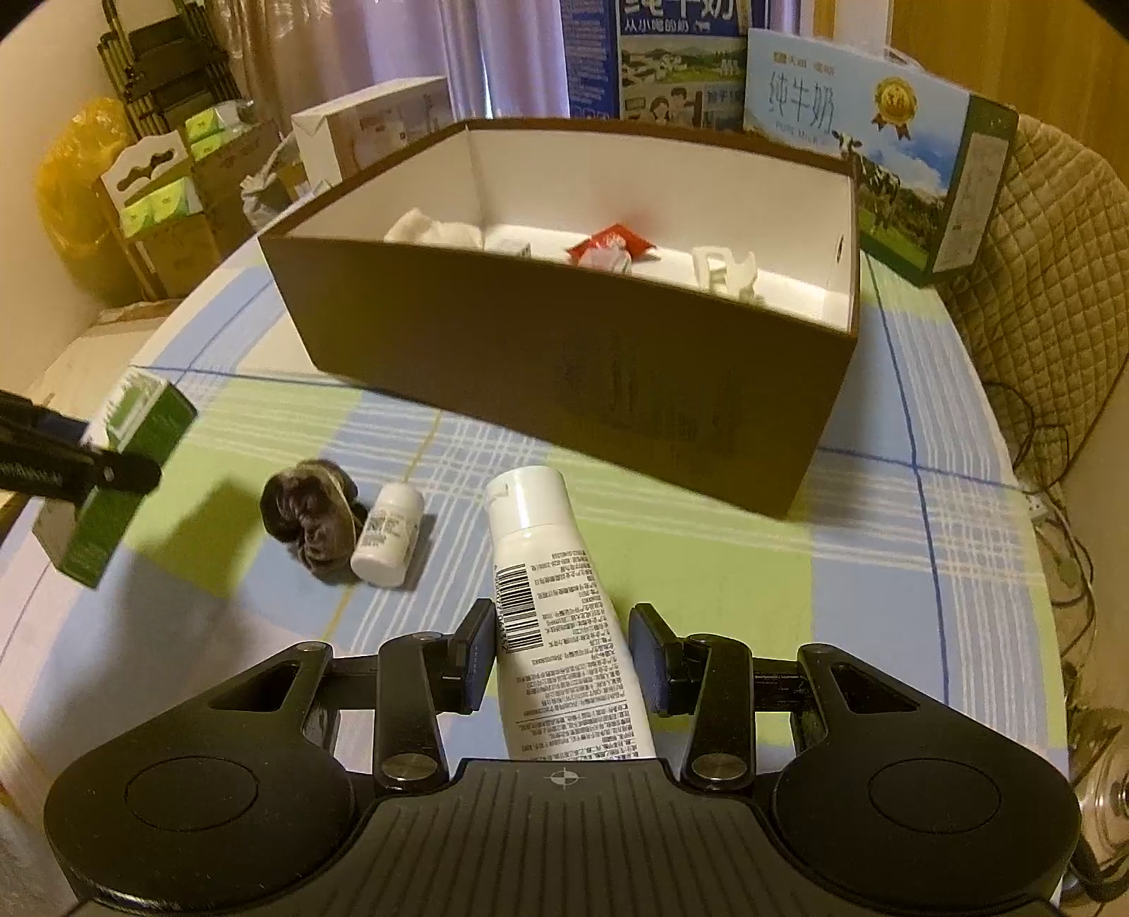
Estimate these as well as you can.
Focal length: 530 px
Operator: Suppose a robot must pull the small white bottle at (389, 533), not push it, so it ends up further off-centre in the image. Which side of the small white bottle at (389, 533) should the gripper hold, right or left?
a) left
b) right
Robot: a)
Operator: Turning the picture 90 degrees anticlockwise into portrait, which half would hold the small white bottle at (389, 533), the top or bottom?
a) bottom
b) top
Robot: a)
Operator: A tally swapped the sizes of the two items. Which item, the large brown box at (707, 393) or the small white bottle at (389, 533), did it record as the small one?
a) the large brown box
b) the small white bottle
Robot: a)
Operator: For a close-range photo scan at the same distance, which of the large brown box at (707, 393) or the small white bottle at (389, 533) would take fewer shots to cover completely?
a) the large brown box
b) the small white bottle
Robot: b)
